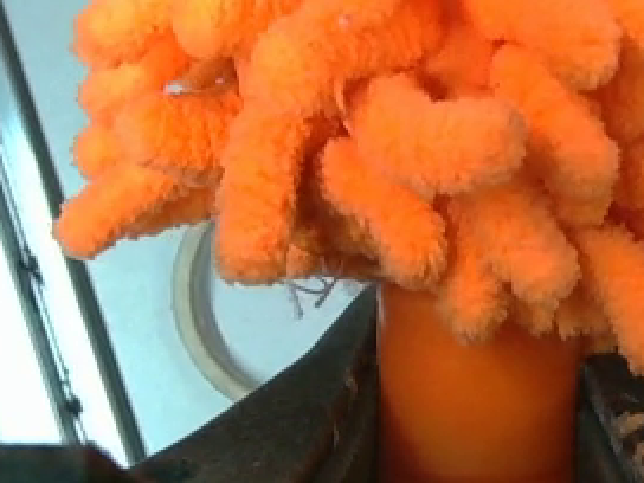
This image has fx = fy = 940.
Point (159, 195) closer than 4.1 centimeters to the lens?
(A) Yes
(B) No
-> B
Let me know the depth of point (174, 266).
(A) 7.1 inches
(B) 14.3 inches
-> B
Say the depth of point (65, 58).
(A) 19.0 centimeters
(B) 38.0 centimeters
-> B
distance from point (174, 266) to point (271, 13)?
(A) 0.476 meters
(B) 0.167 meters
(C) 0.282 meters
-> C
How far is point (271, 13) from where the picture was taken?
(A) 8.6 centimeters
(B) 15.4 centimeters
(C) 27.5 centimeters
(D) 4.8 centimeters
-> A
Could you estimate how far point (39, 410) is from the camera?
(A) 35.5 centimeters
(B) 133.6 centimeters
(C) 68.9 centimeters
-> A
